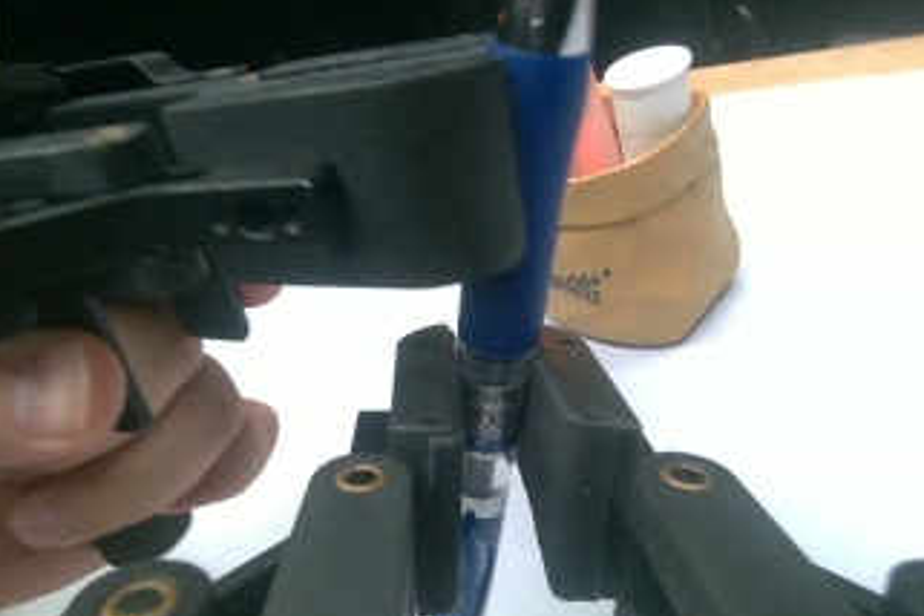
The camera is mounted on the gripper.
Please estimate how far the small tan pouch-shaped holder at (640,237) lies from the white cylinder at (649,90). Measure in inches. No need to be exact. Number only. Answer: 2
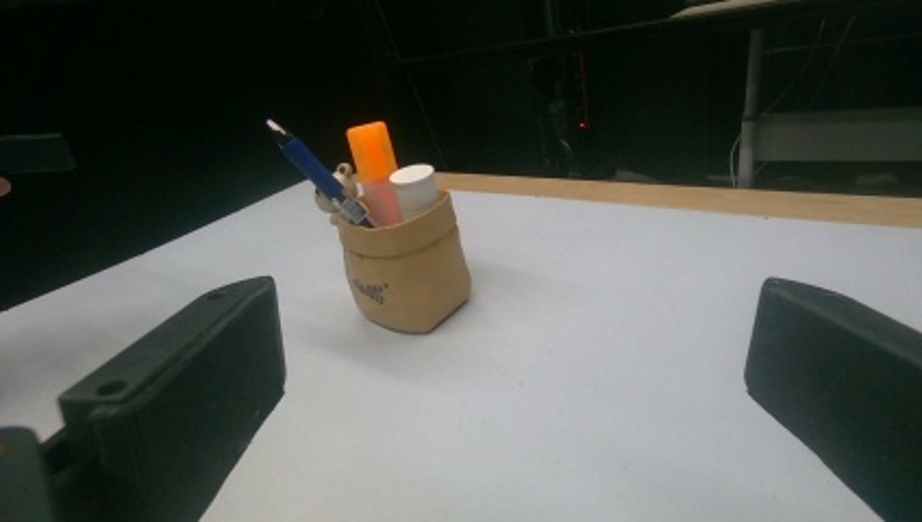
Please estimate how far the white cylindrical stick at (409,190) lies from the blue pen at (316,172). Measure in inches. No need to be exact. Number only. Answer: 2
